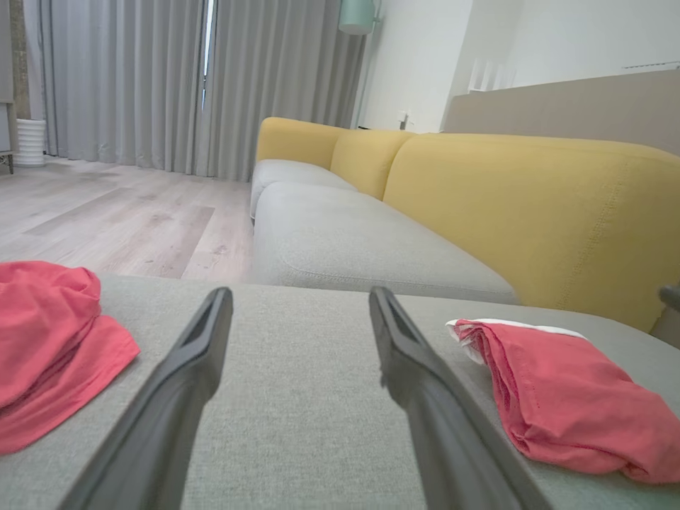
Is point column 115, row 113 more than 800 cm from where the picture was taken? Answer yes or no.
Answer: No.
Is it more than 60 cm from the camera to point column 490, row 166? Answer yes or no.
Answer: Yes.
i need the depth for point column 326, row 468
[cm]
Answer: 21.5 cm.
